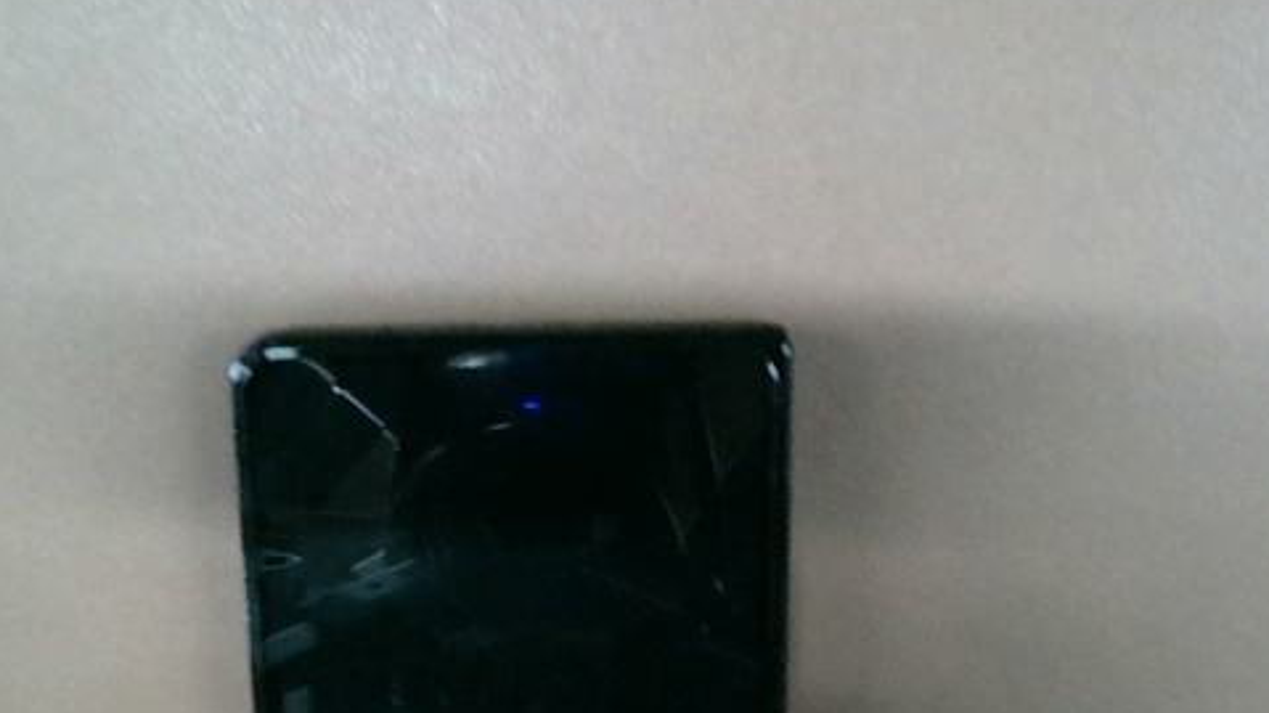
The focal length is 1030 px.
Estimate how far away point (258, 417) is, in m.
0.126
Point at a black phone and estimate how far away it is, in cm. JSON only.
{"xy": [515, 534], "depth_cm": 12.5}
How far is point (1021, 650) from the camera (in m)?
0.150
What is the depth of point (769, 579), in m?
0.123
